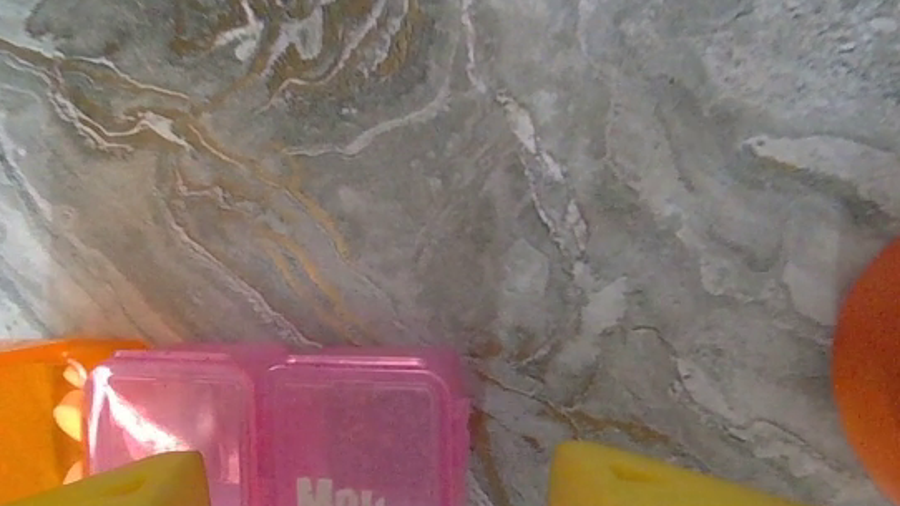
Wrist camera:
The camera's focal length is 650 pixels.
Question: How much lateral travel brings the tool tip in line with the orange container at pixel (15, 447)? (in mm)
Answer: 63 millimeters to the left

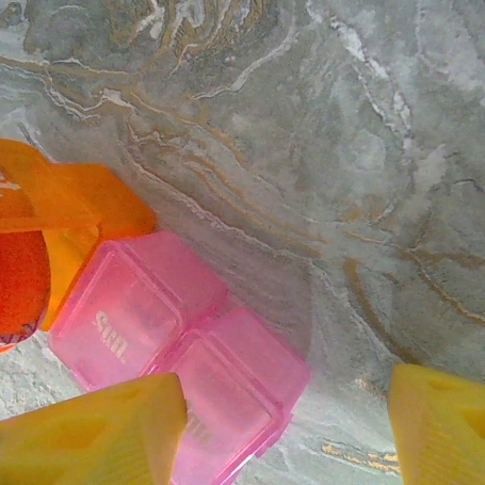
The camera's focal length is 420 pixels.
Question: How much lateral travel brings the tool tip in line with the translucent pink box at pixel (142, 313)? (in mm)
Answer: 32 millimeters to the left

